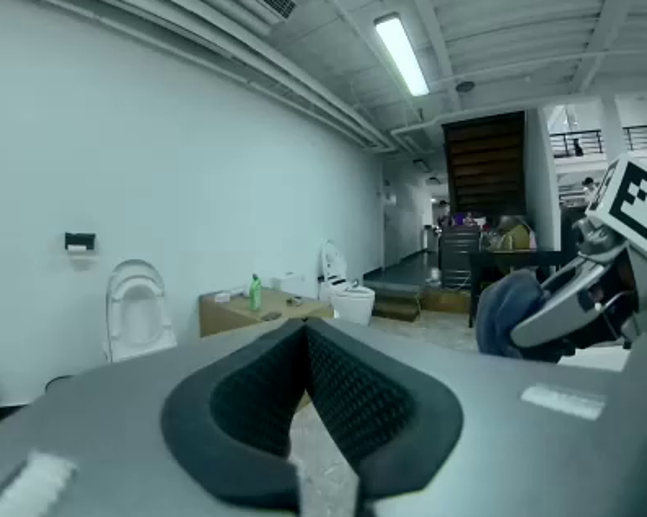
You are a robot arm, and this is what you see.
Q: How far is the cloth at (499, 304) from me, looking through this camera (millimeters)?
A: 201 mm.
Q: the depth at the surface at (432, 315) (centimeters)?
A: 316.0 cm.
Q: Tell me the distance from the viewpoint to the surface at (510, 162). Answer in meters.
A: 3.409 m.
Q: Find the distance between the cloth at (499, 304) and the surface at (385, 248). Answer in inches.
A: 186.7 in.
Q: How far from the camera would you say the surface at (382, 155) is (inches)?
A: 180.8 in.
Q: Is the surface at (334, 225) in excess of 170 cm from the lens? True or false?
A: True.
